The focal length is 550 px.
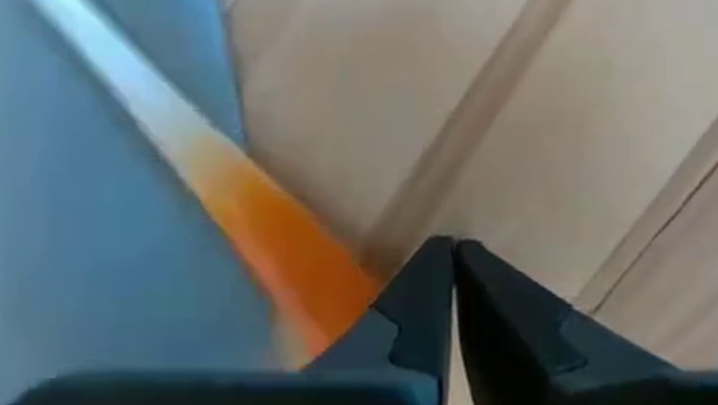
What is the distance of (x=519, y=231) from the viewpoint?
10.5 centimetres

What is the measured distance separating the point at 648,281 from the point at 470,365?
0.147 ft

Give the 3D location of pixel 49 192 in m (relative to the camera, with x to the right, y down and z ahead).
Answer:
(-0.056, -0.002, 0.104)

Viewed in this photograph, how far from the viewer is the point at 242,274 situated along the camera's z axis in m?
0.108

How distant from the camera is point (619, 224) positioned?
0.103 meters

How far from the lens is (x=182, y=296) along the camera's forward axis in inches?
4.31

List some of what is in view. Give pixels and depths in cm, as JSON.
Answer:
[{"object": "fork", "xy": [71, 10], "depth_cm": 9.4}]

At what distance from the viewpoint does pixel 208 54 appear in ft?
0.317

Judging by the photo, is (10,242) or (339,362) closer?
(339,362)

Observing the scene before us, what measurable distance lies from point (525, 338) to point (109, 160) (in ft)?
0.257

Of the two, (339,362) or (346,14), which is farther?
(346,14)

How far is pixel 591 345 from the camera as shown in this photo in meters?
0.064

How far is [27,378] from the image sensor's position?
11.6 centimetres

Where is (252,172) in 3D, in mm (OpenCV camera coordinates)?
(-19, -6, 102)

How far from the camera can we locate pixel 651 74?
94 millimetres

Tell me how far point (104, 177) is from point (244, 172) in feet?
0.082

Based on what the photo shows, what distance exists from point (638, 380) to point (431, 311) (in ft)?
0.111
